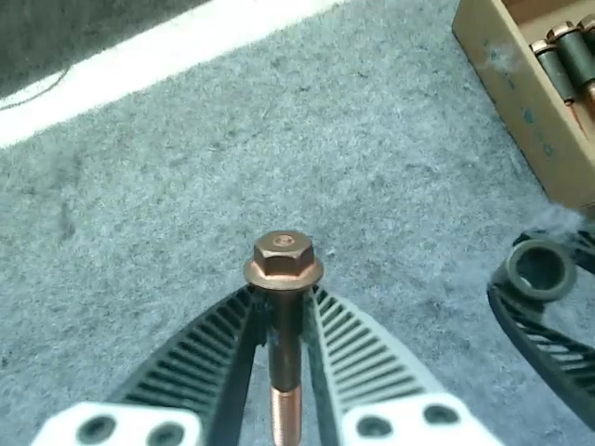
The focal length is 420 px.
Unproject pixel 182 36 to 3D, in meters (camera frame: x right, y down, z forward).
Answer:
(-0.089, -0.144, 0.326)

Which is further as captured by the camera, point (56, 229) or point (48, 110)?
point (48, 110)

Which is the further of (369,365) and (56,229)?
(56,229)

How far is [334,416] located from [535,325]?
0.247 feet

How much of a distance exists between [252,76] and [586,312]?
26.6 cm

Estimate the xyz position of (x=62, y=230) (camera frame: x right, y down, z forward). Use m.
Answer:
(-0.165, 0.006, 0.296)

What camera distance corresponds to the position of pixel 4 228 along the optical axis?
302 millimetres

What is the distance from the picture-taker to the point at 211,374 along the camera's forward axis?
8.6cm

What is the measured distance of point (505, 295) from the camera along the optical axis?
124 millimetres

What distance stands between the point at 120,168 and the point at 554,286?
27.8cm

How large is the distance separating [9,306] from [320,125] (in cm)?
24.6

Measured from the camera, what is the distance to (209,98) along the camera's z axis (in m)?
0.309

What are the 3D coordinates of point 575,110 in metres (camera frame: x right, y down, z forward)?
(0.180, -0.073, 0.272)

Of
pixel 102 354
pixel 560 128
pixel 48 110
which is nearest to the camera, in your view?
pixel 560 128

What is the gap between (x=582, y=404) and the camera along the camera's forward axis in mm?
108

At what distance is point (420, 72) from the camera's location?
0.294m

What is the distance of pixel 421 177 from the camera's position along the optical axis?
0.276 m

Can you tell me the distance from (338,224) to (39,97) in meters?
0.255

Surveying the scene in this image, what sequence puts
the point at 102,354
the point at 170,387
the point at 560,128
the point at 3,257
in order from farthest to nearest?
the point at 3,257
the point at 102,354
the point at 560,128
the point at 170,387

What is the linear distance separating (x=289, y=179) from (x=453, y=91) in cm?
12.7

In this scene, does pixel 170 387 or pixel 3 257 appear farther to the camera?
pixel 3 257

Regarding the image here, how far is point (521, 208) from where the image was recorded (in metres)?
0.263

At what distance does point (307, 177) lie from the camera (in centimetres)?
28.4
